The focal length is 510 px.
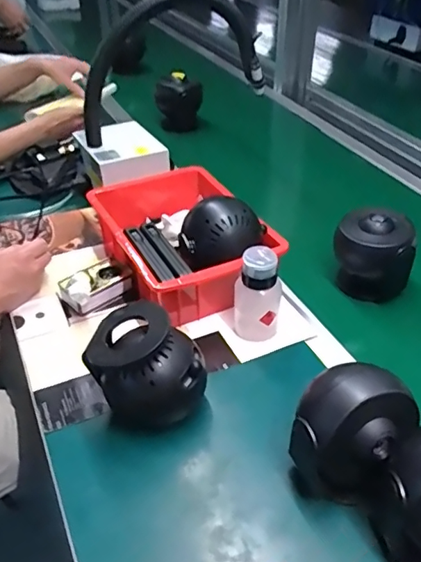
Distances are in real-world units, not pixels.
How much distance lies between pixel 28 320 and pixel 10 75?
0.73 meters

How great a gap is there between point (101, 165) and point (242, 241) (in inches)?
11.90

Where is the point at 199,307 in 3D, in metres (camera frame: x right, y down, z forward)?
(-0.015, 0.036, 0.693)

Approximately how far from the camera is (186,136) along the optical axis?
4.021 ft

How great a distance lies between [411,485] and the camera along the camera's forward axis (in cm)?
39.5

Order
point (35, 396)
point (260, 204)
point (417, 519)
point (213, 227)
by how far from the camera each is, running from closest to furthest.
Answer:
1. point (417, 519)
2. point (35, 396)
3. point (213, 227)
4. point (260, 204)

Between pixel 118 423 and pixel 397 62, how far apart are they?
1.46m

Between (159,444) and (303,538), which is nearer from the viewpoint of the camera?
(303,538)

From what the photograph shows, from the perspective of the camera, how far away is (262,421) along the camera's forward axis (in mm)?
564

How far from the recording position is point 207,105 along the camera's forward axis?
1180mm

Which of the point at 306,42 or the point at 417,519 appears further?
the point at 306,42

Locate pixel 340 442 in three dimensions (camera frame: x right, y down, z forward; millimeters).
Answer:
(118, 146, 444)

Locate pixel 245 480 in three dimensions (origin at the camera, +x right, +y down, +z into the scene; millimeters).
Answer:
(36, 206, 509)

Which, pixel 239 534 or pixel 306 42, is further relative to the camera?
pixel 306 42

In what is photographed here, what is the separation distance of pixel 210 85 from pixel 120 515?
0.92 metres

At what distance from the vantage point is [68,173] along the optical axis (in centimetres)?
93.6

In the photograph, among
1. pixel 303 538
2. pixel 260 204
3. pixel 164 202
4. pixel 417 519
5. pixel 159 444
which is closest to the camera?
pixel 417 519

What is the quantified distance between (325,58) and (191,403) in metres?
1.34

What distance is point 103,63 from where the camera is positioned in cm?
78.8

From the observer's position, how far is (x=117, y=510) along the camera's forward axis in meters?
0.50

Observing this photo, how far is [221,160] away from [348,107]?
0.34 m

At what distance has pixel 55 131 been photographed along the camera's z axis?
3.455 feet

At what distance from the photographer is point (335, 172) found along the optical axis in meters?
1.34
